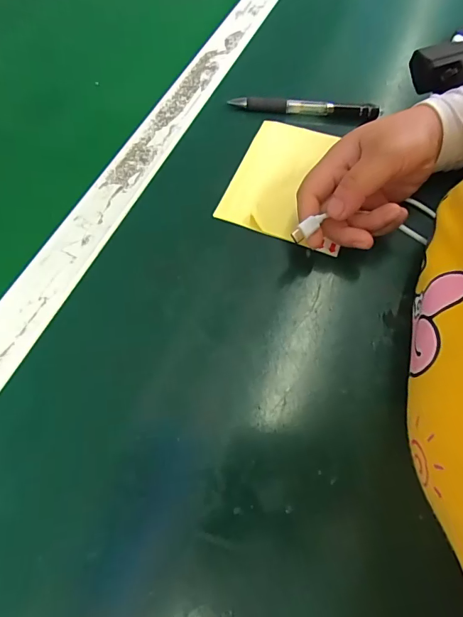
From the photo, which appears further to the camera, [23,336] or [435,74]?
[435,74]

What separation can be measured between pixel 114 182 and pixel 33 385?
0.17 m

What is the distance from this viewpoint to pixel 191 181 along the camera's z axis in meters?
0.34

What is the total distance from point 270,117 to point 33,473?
33.1 cm

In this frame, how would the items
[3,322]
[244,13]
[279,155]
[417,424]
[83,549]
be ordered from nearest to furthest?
[417,424]
[83,549]
[3,322]
[279,155]
[244,13]

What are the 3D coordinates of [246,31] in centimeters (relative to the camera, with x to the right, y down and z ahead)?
(1.6, -30.5, 43.3)

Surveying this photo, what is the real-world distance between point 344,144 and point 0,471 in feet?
0.99

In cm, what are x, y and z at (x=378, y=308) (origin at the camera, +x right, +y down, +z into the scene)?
(10.3, -0.2, 30.2)

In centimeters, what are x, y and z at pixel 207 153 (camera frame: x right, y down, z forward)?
(-2.1, -13.7, 35.5)

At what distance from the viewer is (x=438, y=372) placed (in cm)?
21.7

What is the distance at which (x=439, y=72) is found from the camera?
0.31m

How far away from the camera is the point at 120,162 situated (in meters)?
0.35

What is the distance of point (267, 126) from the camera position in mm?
364

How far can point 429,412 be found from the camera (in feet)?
0.70

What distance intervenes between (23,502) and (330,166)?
0.29 metres

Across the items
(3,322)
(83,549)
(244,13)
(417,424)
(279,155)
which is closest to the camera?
(417,424)

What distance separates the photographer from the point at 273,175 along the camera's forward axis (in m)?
0.34

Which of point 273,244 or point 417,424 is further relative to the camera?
point 273,244

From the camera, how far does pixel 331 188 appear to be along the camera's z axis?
292mm

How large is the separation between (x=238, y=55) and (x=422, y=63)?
197mm

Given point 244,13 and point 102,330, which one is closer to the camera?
point 102,330

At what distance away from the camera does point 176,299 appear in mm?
311

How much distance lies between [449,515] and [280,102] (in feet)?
1.09
